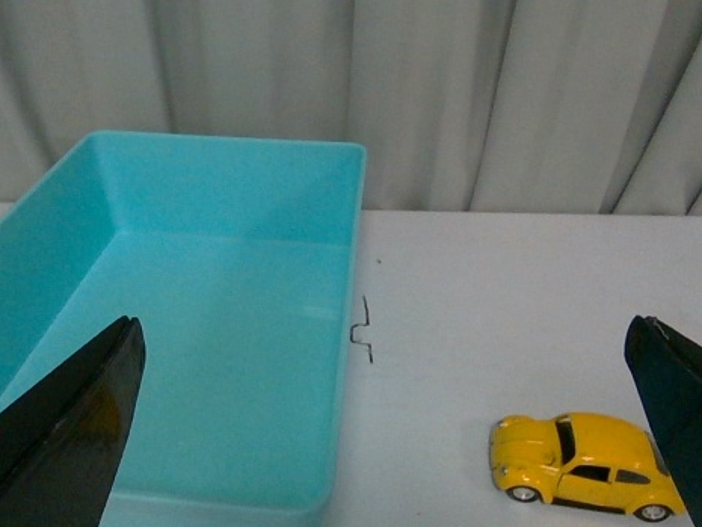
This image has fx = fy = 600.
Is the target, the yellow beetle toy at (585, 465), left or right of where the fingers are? Right
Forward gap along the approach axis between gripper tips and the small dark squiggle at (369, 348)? 9.8 inches
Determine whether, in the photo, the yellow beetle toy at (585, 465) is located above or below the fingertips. Below
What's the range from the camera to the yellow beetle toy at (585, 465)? 12.7 inches
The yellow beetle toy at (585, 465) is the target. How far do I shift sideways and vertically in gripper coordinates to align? Right: 5.2 inches / down: 8.6 inches
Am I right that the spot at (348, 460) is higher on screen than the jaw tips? No
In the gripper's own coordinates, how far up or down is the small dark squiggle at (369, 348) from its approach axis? Down: 9.8 inches
